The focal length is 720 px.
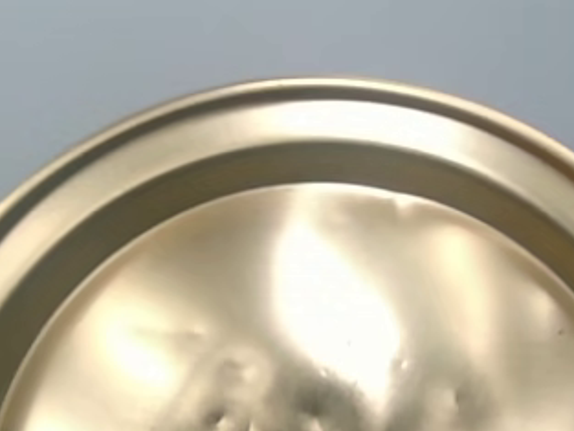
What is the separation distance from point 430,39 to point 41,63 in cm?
19.2

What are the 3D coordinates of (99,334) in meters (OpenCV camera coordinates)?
(-0.039, 0.025, 0.153)

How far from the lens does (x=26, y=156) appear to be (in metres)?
0.348

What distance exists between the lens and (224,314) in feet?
0.492

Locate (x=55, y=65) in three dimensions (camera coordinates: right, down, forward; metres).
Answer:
(-0.101, -0.065, 0.340)

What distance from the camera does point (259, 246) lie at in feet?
0.499

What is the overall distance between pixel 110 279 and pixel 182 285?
1.6cm

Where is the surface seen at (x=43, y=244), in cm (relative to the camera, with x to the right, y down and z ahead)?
(-4.9, 0.6, 15.3)

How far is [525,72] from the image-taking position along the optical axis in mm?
412

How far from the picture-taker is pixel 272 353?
0.147m

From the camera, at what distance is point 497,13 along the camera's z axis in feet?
1.298

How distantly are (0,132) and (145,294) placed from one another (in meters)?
0.218

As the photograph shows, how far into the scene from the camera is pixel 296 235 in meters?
0.152

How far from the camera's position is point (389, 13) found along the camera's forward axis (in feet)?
1.238

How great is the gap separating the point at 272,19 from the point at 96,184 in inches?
8.97

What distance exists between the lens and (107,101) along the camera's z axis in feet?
1.153

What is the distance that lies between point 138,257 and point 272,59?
229 millimetres

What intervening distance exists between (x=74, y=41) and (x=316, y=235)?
0.227 meters
